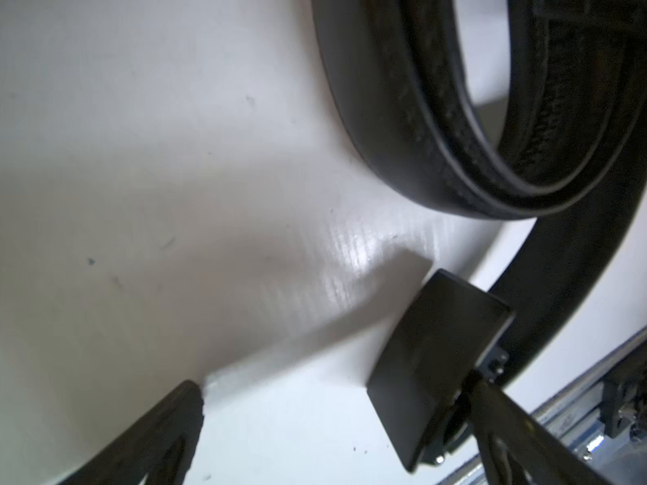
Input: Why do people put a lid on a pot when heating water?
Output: A lid keeps the heat in, so the water boils sooner.
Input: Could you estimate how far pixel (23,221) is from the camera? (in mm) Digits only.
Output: 75
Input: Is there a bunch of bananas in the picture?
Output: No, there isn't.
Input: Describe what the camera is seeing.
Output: A coiled black belt with a dark, flat buckle lies on a pale, glossy surface. Dark gripper fingers reach in from the bottom edge, and some metal parts can be seen in the lower right corner. The surface has a few small specks and a bright patch of reflected light.
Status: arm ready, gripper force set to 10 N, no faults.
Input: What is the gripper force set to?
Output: The gripper force is set to 10 N.
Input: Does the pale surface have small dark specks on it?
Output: Yes, there are a few small dark specks on the surface.
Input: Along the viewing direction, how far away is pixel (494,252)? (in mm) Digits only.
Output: 138
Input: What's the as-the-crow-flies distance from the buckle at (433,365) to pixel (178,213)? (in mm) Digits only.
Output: 104
